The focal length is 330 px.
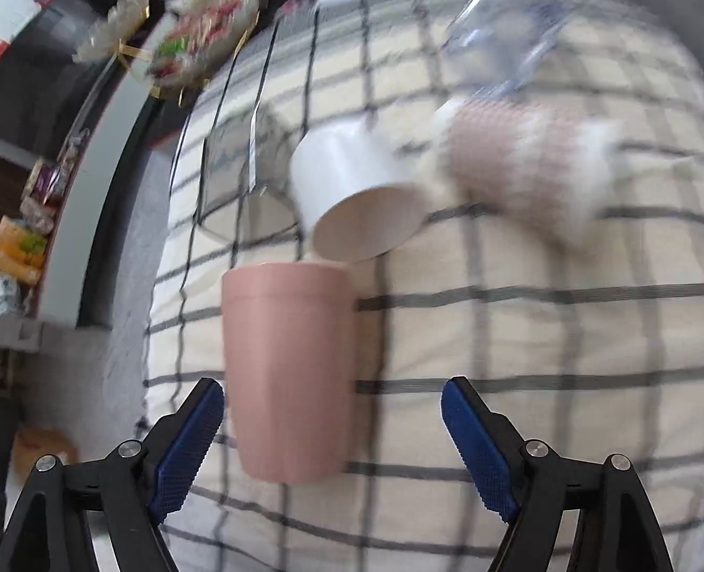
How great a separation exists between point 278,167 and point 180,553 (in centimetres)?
32.0

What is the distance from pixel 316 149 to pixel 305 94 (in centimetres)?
15.1

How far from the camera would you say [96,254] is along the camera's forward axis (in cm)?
110.6

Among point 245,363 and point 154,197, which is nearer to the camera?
point 245,363

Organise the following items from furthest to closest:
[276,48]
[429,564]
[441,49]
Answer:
[276,48], [441,49], [429,564]

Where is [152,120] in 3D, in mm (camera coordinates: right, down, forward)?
(-1116, -961, 1435)

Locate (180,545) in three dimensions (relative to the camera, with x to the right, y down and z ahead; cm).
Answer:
(-14.1, 21.9, 18.1)

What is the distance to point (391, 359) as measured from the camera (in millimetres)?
181

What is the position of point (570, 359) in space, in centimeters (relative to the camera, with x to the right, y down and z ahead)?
(11.6, 3.8, 14.1)

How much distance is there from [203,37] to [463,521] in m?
0.741

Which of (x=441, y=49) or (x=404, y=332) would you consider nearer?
(x=404, y=332)

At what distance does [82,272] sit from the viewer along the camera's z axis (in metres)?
1.036

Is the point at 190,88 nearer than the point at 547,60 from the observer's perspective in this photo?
No

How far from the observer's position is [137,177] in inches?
53.83

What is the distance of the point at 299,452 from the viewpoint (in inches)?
5.21

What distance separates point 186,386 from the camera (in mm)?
238

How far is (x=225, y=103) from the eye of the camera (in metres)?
0.316

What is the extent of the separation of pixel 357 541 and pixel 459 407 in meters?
0.136

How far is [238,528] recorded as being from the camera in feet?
0.607

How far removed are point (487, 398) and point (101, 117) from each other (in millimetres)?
1755

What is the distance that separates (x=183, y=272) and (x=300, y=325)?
18.8 cm

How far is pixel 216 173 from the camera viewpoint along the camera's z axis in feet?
0.652

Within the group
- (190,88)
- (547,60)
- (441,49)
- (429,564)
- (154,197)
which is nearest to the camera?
(429,564)
